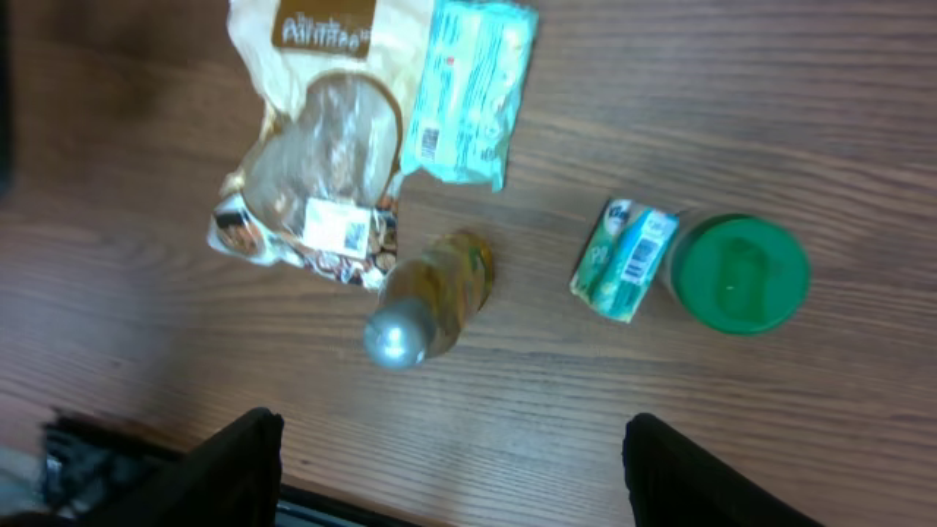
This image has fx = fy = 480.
**Question:** If a spotlight crossed the photo starting at the left edge, would it light the green packet at (636, 229) before or after lighting the centre?
**Answer:** after

**Question:** Which side should I shove the green-lidded jar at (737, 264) from, right or left, so it slides out of the frame across the more distant side edge?
**Answer:** right

**Question:** To shove the green-lidded jar toward the middle of the image, which side of it do you press on, left or right?
**Answer:** right

